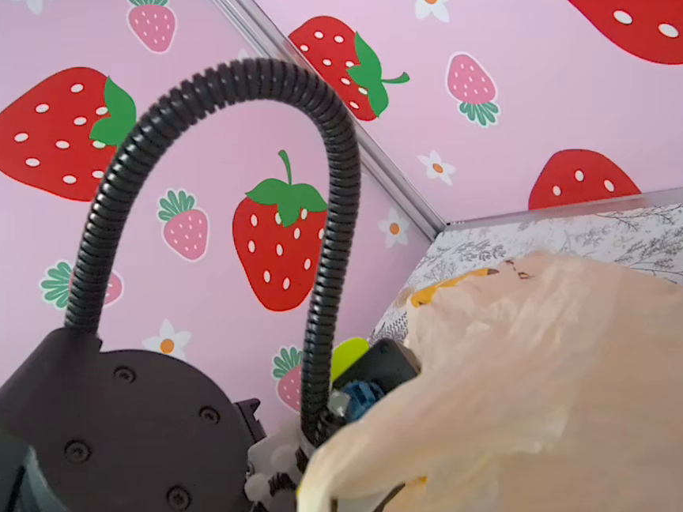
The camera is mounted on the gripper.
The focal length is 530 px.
Relative to the camera, the surface at (452, 39) sits at a depth of 60.1 centimetres.
The actual distance between the surface at (628, 221) and the surface at (252, 221) is close to 48.3 centimetres.
The distance between the lens and the surface at (370, 28) is 66.7 centimetres.
From the surface at (452, 39) to the surface at (370, 28) it is 11.9 centimetres.
The estimated depth of the surface at (416, 126) from the camera is 75.5 centimetres.
Between the surface at (196, 282) and the surface at (416, 126), the distance is 37.7 centimetres.
